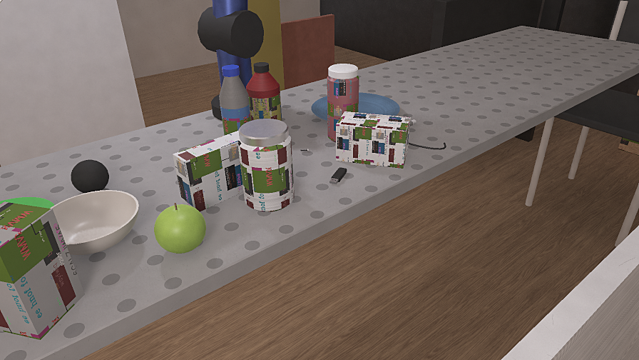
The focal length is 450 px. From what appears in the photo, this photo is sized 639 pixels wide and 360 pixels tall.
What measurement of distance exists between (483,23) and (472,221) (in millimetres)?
985

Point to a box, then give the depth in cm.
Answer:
[372,139], 80.0 cm

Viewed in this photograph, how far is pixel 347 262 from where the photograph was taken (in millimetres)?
1705

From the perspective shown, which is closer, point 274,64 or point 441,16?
point 441,16

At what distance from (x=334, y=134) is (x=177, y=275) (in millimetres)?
438

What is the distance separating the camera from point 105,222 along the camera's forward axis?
0.675 metres

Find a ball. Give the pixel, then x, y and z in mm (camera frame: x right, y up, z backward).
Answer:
[89, 176], at (-370, 5, -723)

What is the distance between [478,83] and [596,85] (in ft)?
0.989

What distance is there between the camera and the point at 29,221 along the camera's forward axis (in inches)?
18.35

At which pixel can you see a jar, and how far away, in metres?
(266, 164), 0.651 metres

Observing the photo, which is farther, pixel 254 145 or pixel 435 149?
pixel 435 149

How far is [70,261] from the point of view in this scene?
1.709ft

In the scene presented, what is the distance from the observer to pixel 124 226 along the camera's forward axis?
601mm

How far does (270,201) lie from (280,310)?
914 millimetres

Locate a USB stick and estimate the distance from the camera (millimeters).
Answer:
[338, 176], 775 millimeters

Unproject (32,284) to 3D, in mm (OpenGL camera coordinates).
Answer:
(-302, -110, -473)

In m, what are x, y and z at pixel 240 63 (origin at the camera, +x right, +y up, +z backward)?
(-0.171, 0.251, -0.974)

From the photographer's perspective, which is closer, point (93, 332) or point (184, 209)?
point (93, 332)

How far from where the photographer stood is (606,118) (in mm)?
1690

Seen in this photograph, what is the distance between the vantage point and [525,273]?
64.41 inches

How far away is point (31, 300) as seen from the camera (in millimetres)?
473
